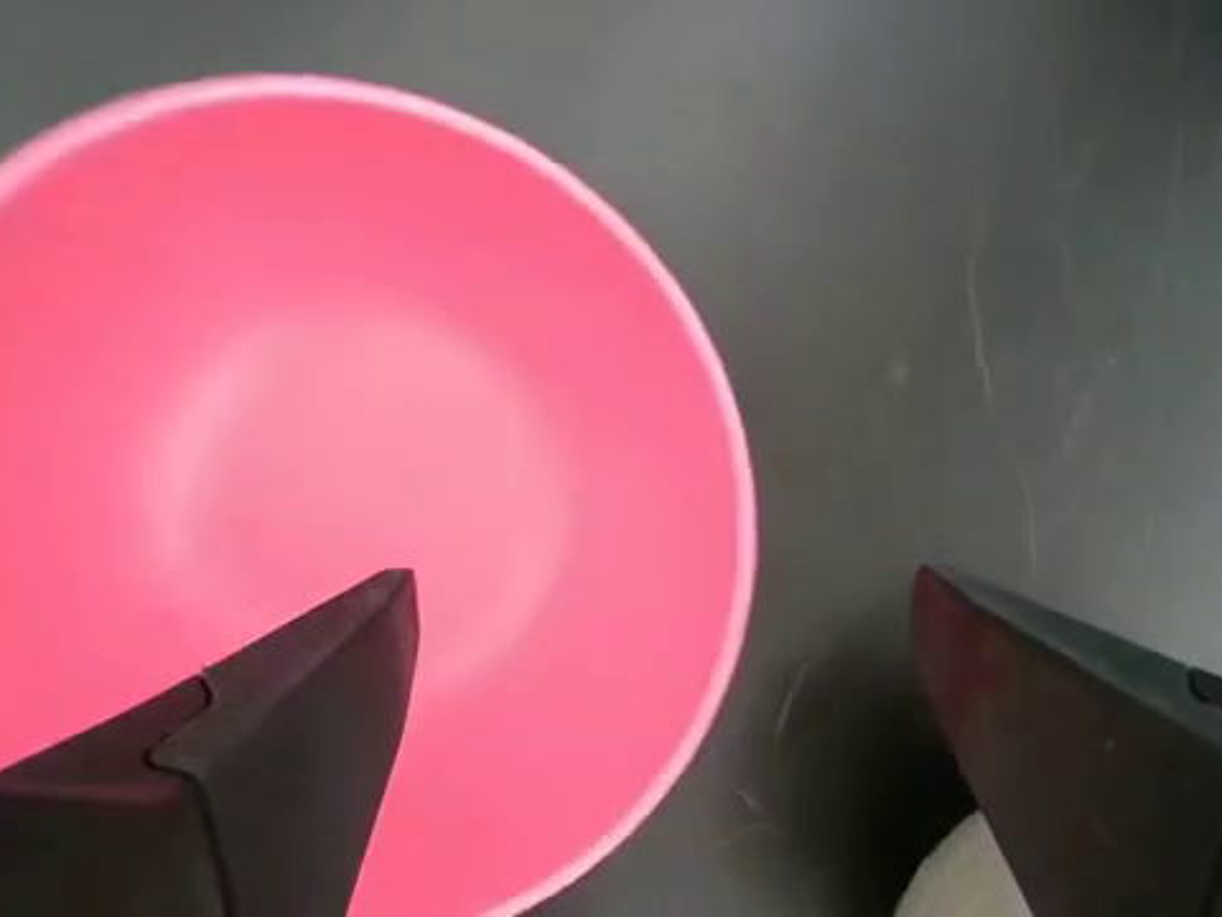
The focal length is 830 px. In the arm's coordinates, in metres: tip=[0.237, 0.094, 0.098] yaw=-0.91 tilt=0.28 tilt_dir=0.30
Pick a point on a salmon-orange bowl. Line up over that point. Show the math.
Salmon-orange bowl: at (278, 352)
Spot straight below the gripper: (604, 519)
Offset right in the picture ≈ -0.076 m
Offset up in the picture ≈ 0.039 m
Picture right, in the arm's axes = (cos(yaw), sin(yaw)) = (cos(-0.91), sin(-0.91)) = (0.614, -0.790)
Picture up, in the arm's axes = (-sin(yaw), cos(yaw)) = (0.790, 0.614)
Move = offset right × picture right + offset up × picture up = -0.076 × (0.614, -0.790) + 0.039 × (0.790, 0.614) = (-0.016, 0.084) m
Target = tip + move = (0.237, 0.094) + (-0.016, 0.084) = (0.221, 0.178) m
Distance to move = √((-0.016)² + 0.084²) = 0.086 m
Lined up before moving (within 0.02 m)? 0.086 ≥ 0.02, so no
